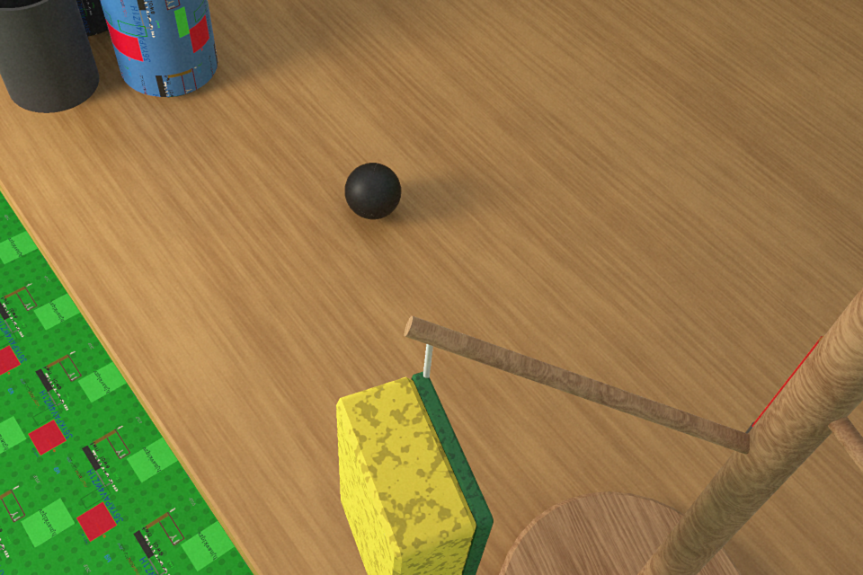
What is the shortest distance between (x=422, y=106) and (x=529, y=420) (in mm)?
303

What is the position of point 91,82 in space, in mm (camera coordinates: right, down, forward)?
(-280, -169, 744)

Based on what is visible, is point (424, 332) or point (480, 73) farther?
point (480, 73)

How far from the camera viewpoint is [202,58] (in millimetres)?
739

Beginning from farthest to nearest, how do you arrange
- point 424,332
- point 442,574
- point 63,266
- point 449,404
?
point 63,266 → point 449,404 → point 442,574 → point 424,332

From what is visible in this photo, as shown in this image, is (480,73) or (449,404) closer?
(449,404)

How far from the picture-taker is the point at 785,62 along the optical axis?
830mm

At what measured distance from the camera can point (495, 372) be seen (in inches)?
24.47

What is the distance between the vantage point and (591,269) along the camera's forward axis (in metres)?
0.678

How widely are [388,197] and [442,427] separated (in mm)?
367

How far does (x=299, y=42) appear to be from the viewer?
805 millimetres

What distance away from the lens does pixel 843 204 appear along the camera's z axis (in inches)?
28.83

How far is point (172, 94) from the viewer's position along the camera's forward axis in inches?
29.37

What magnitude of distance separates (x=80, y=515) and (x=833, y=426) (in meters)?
1.400

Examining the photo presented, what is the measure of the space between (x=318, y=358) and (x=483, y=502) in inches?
13.01

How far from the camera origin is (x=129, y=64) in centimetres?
72.5

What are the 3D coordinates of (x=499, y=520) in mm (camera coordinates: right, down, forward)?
(42, 145, 561)
